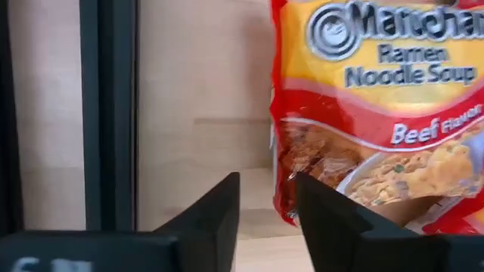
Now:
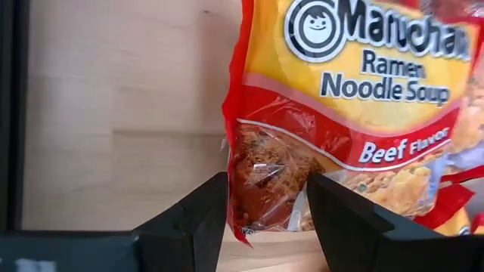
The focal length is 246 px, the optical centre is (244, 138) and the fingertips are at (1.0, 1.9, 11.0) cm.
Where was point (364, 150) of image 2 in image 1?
[395, 132]
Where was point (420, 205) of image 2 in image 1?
[465, 185]
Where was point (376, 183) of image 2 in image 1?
[413, 163]
